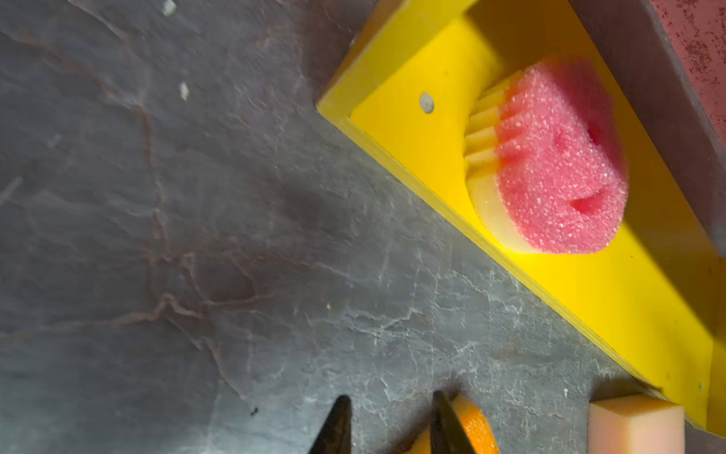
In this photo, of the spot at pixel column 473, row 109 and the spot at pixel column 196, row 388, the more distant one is the spot at pixel column 473, row 109.
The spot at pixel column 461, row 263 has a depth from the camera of 183 mm.
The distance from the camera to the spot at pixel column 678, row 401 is 284 mm.
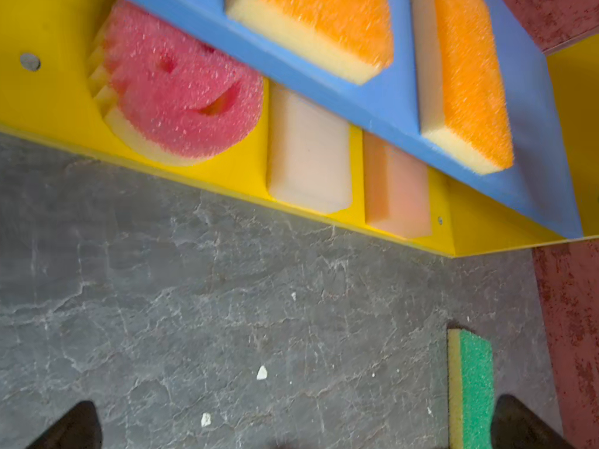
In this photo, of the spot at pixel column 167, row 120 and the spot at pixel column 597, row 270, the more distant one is the spot at pixel column 597, row 270.
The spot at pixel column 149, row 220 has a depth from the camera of 248 mm.
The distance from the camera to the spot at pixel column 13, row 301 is 196 mm.
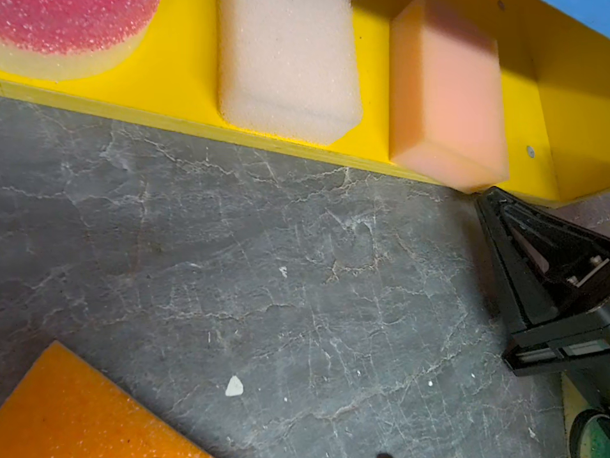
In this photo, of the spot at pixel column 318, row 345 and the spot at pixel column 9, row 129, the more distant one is the spot at pixel column 318, row 345.
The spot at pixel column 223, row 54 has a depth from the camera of 208 mm.
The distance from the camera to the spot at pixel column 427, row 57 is 268 mm.
